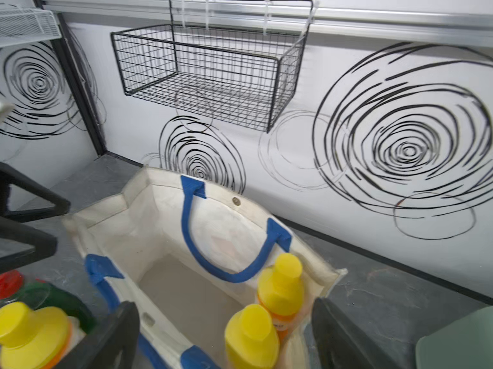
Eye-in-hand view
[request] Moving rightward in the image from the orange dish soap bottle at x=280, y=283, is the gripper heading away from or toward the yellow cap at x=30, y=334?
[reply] away from
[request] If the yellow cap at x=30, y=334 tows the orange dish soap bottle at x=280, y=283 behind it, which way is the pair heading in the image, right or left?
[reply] left
